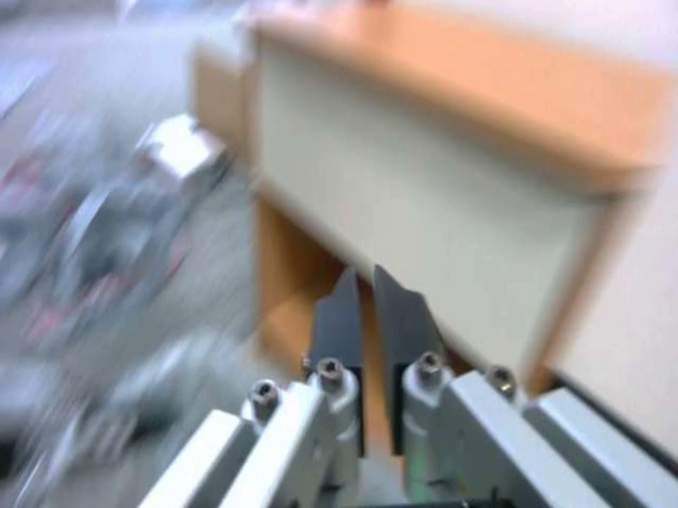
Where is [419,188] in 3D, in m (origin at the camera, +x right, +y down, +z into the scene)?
(0.070, -0.045, 0.304)

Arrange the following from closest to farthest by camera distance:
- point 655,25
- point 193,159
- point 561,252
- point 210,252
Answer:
point 561,252 < point 655,25 < point 210,252 < point 193,159

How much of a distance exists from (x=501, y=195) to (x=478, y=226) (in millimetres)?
28

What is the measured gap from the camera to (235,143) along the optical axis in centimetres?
104.0

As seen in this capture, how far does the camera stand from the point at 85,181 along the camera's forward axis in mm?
768

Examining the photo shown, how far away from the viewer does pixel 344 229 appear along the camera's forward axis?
388 millimetres

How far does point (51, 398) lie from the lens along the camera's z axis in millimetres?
540

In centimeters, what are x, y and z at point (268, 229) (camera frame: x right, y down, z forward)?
(-11.3, -3.1, 54.6)

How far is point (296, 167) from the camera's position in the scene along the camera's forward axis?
412 millimetres

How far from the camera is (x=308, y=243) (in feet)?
2.117

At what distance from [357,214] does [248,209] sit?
0.669 m

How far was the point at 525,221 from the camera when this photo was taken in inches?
9.81

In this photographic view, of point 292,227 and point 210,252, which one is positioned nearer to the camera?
point 292,227

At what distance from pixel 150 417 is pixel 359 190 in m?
0.441

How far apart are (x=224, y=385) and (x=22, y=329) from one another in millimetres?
387

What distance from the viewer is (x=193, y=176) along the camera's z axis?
1.000m

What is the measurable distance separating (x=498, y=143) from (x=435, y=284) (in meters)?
0.120

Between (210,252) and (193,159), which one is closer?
(210,252)

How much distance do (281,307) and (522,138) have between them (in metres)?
0.494

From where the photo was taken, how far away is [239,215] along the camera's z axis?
951 millimetres

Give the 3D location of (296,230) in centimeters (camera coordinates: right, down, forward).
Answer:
(-7.4, -3.4, 60.3)

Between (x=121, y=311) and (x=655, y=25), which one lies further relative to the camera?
(x=121, y=311)

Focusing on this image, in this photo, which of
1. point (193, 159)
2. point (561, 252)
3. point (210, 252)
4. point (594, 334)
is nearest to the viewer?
point (561, 252)
